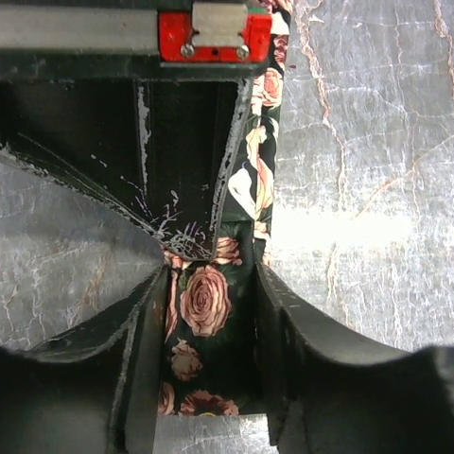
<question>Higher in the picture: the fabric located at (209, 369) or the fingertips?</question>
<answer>the fingertips</answer>
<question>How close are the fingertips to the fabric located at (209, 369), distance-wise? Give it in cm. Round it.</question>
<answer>4 cm</answer>
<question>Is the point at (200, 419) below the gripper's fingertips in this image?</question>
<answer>yes</answer>
